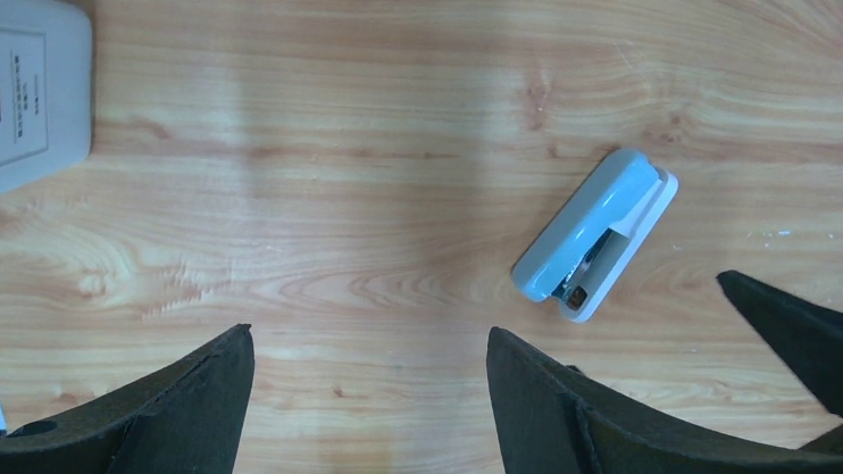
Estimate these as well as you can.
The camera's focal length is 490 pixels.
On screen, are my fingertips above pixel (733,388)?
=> yes
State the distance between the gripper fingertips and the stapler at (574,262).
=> 0.189 m
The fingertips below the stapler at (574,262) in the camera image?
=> yes
